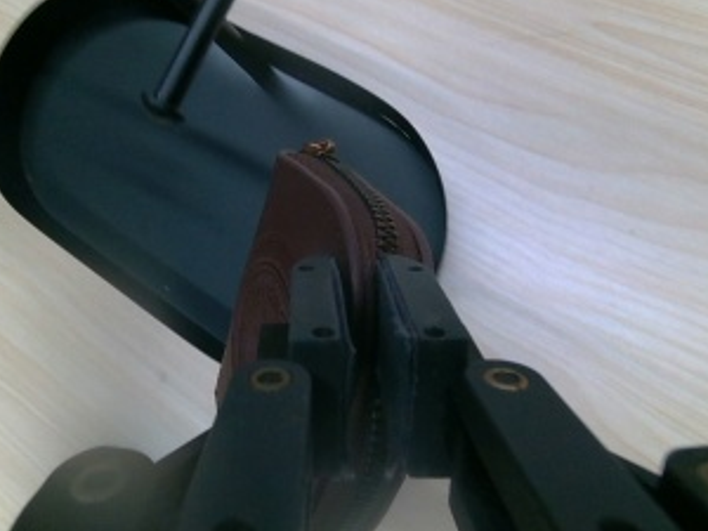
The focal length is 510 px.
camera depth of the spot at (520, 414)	65 millimetres
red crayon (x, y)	not in view
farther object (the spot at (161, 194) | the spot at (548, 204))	the spot at (161, 194)
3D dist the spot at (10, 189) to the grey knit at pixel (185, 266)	not found
